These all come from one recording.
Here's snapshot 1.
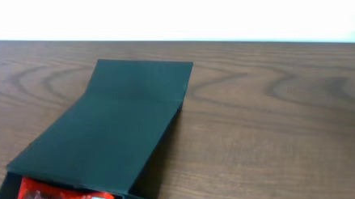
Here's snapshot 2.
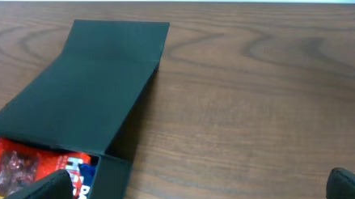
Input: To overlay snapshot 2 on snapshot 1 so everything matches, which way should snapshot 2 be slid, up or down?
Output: down
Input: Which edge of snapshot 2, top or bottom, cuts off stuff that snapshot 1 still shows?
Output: top
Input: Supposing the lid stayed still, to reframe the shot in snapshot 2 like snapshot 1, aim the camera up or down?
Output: up
